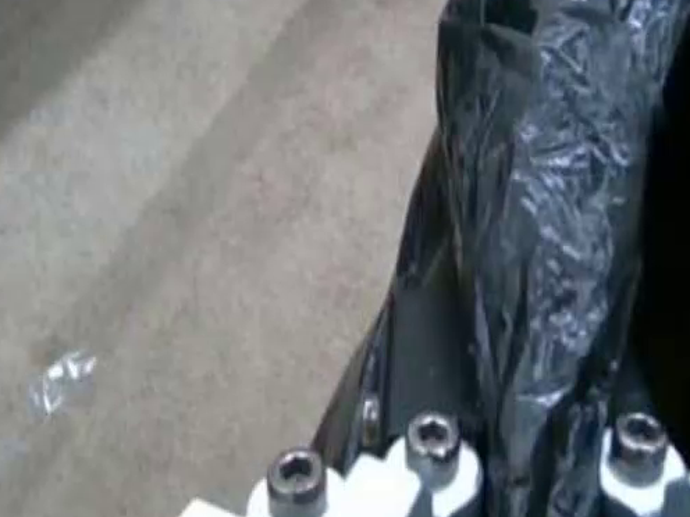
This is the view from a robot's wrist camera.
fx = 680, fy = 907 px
**How far is the point at <9, 496> from the crinkled black bag at pixel <543, 193>? A rough figure will do.**
43 cm.

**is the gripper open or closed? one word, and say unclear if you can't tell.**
unclear

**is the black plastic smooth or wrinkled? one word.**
wrinkled

**At what distance from the camera does the point at <68, 32> appear? A rough figure will do.**
70 cm.

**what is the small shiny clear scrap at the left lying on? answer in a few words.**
on the beige floor

**Tell which is farther away: the point at <163, 204> or the crinkled black bag at pixel <543, 193>.**
The point at <163, 204>.

**Which has the larger depth value, the point at <109, 195> or the point at <622, 298>?**
The point at <109, 195>.

